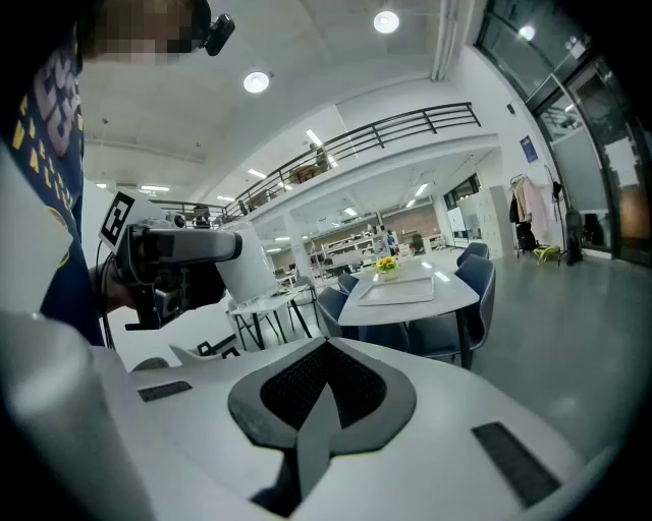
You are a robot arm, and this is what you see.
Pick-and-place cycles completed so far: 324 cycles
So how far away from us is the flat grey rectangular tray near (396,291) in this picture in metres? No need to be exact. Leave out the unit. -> 0.8
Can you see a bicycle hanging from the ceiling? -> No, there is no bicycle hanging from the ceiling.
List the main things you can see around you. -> Tables, chairs, yellow flowers, a tray, a railing, hanging coats, ceiling lights, a person
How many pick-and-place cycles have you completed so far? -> I have completed 324 cycles so far.
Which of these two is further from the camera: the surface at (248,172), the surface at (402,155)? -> surface at (248,172)
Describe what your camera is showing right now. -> A fisheye view of a bright, open indoor space with white tables and dark blue chairs, a balcony with a black railing, and a person at the left beside a handheld device with a black-and-white marker.
